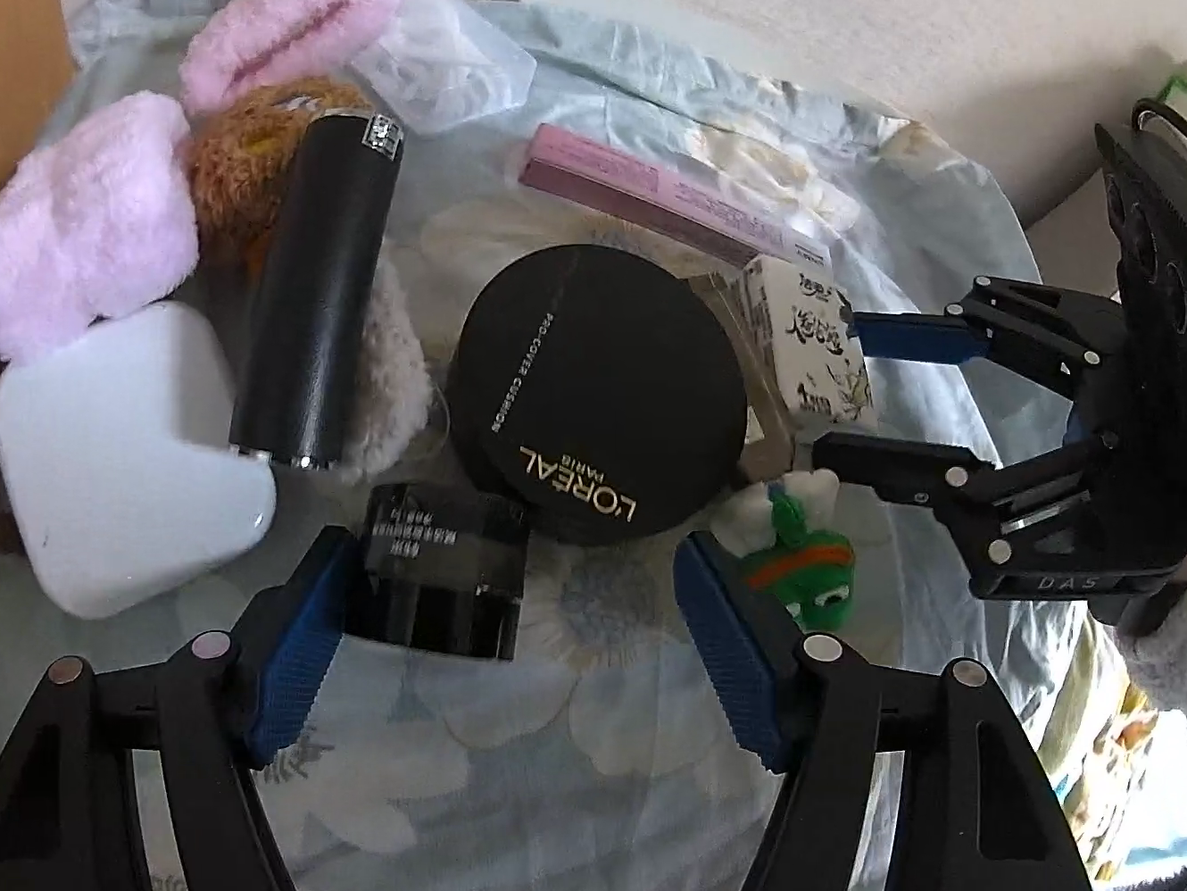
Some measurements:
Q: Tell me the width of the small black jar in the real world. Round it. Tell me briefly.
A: 4 centimeters wide.
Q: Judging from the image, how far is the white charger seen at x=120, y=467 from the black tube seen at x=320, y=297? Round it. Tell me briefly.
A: About 6 centimeters, straight-line.
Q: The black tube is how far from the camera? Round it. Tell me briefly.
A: Depth: 11 centimeters.
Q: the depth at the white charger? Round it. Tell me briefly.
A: About 10 centimeters from the camera.
